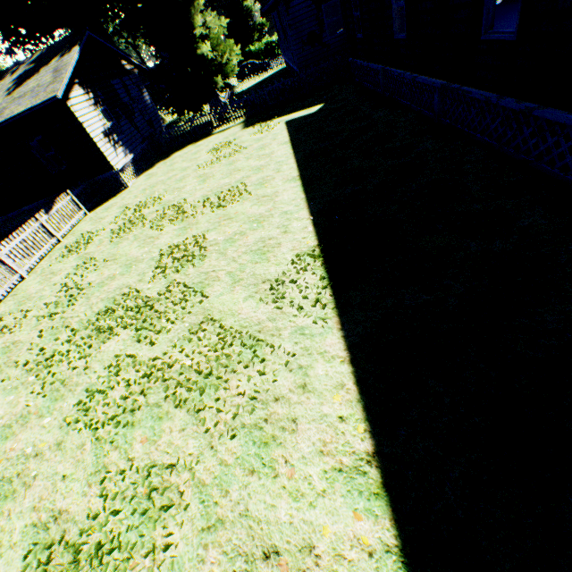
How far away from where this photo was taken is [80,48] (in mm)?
14133

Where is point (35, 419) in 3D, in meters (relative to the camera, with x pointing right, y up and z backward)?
(-4.44, -2.37, -5.07)

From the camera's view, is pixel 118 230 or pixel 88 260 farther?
pixel 118 230

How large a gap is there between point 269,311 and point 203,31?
2125 centimetres

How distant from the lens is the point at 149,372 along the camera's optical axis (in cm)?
496

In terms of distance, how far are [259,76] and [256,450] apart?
42.7 meters

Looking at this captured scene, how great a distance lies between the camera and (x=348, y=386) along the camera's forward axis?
362 cm

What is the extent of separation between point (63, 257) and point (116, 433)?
944cm

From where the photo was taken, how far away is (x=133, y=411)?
4457 millimetres

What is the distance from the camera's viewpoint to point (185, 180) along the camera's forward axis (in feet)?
42.6

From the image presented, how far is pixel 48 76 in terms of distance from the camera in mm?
13031

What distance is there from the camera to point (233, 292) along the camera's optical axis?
5793 millimetres

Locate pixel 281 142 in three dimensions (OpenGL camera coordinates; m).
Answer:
(-0.21, 6.13, -12.22)

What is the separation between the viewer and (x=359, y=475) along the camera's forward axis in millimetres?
2914

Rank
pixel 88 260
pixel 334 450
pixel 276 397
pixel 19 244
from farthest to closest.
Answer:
pixel 19 244, pixel 88 260, pixel 276 397, pixel 334 450

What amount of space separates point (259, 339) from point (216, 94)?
22.6 metres

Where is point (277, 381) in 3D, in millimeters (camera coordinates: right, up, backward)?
(-119, -1333, -4004)

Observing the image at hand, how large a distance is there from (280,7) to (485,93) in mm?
19134

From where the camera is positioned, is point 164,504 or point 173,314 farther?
point 173,314

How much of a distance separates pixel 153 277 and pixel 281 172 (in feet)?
17.7

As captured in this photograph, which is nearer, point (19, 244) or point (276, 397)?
point (276, 397)

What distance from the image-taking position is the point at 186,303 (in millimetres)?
5988

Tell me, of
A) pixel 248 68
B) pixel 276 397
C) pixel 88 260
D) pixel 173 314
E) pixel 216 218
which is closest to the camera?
pixel 276 397
